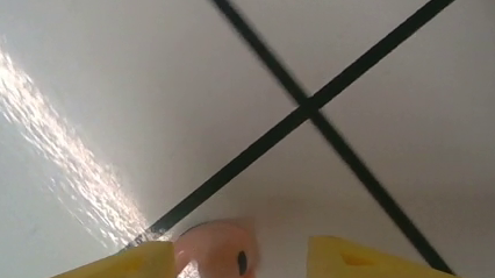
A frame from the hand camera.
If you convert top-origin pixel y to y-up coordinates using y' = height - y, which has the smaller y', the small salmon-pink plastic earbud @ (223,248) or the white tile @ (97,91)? The small salmon-pink plastic earbud
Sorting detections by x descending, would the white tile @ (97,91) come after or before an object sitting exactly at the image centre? After
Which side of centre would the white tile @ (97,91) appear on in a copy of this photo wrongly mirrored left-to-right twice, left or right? Left
